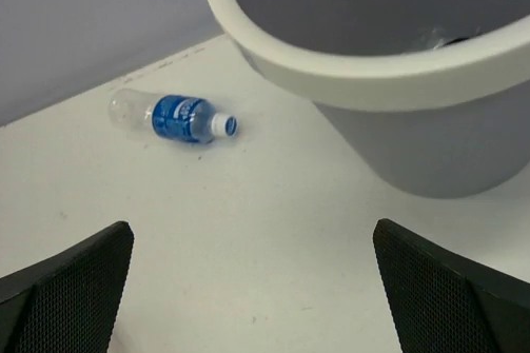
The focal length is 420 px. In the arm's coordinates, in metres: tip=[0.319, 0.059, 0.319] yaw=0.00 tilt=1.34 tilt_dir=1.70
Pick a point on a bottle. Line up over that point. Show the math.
Bottle: pixel (183, 118)
Where the gripper would land: (404, 309)
Gap right in the picture ≈ -0.232 m
Gap up in the picture ≈ 0.243 m
Picture right, in the arm's axes = (cos(yaw), sin(yaw)) = (cos(0.00), sin(0.00)) = (1.000, 0.000)
Picture up, in the arm's axes = (-sin(yaw), cos(yaw)) = (0.000, 1.000)
Move = gap right × picture right + gap up × picture up = -0.232 × (1.000, 0.000) + 0.243 × (0.000, 1.000) = (-0.232, 0.243) m
Goal = tip + move = (0.319, 0.059) + (-0.232, 0.243) = (0.087, 0.302) m
Distance to move = √((-0.232)² + 0.243²) = 0.336 m
Already lined up (within 0.02 m)? 0.336 ≥ 0.02, so no
